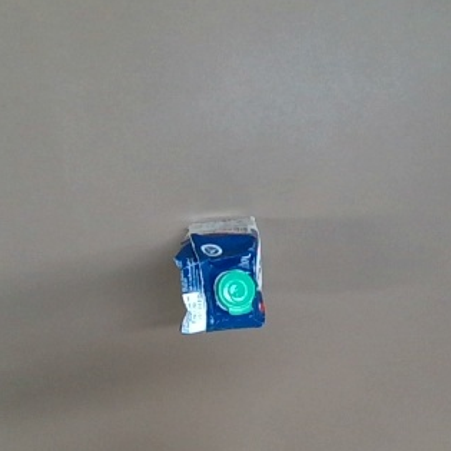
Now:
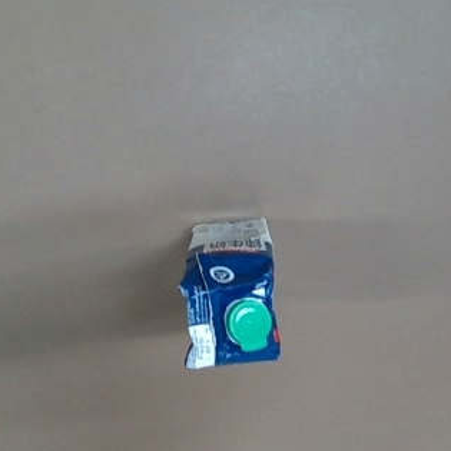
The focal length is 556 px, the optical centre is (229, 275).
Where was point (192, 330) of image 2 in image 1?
[185, 297]
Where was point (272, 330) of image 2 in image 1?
[257, 298]
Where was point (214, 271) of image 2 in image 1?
[204, 247]
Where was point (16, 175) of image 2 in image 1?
[30, 182]
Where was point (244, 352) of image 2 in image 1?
[232, 317]
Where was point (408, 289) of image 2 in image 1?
[388, 281]
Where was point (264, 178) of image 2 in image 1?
[252, 181]
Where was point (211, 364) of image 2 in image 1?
[202, 329]
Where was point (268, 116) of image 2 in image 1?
[254, 125]
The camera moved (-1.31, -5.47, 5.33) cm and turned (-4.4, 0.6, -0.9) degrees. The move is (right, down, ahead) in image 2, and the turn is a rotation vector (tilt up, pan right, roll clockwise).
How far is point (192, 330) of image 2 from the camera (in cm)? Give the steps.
Same point in image 1: (185, 297)
Lens distortion: small
Without the rotation = (185, 297) rotated by (4.4, -0.6, 0.9) degrees = (179, 254)
Shift in y = 254 − 330 = -76 px
Pixels from centre = 254 − 275 = -21 px
Depth = (focal length × move down − pixels from centre × move ahead) / shift = (556 × (-5.47) − (-21) × 5.33) / (-76) = (-3041.32 − (-111.93)) / (-76) = -2929.39 / (-76) = 38.5 cm
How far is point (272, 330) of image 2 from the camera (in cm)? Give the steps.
Same point in image 1: (257, 298)
Lens distortion: small
Without the rotation = (257, 298) rotated by (4.4, -0.6, 0.9) degrees = (251, 256)
Shift in y = 256 − 330 = -74 px
Pixels from centre = 256 − 275 = -19 px
Depth = (focal length × move down − pixels from centre × move ahead) / shift = (556 × (-5.47) − (-19) × 5.33) / (-74) = (-3041.32 − (-101.27)) / (-74) = -2940.05 / (-74) = 39.7 cm
